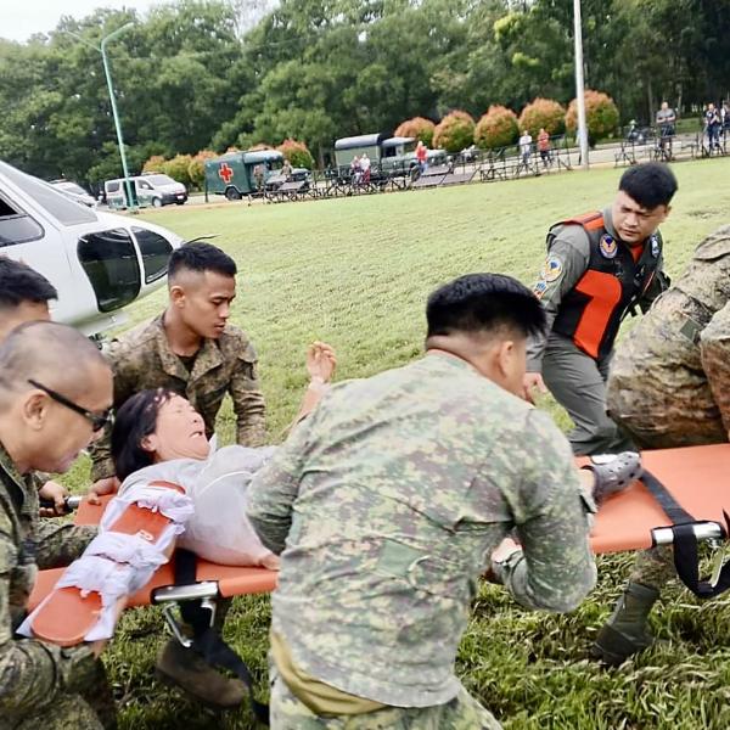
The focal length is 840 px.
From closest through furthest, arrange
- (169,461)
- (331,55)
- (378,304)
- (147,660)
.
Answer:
(169,461), (147,660), (378,304), (331,55)

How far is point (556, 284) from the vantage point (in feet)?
11.1

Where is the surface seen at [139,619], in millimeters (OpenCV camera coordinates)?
(-888, 1003, 3309)

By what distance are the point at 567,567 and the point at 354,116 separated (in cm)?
4758

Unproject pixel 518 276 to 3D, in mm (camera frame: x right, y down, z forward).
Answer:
(1553, -890, 8484)

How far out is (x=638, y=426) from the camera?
9.80ft

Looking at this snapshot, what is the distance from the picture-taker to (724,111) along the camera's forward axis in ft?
82.4

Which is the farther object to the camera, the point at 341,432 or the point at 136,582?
the point at 136,582

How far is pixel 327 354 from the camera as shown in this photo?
2869mm

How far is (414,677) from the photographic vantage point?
144 centimetres

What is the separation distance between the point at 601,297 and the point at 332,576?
2358mm

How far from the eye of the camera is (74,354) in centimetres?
179

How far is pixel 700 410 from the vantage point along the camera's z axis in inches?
111

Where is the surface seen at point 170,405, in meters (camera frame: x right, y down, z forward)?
(-0.60, 0.13, 2.59)

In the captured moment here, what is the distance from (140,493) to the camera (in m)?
2.19

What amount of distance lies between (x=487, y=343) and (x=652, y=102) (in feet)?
139

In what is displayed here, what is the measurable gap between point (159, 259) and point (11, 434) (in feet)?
14.2

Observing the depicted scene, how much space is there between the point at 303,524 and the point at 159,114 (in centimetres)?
5359

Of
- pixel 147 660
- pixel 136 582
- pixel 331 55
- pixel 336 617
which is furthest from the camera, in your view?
pixel 331 55

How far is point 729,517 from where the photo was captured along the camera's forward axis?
2234 millimetres

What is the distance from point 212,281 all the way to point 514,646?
168cm

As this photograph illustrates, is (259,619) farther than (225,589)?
Yes

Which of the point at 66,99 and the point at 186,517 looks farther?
the point at 66,99
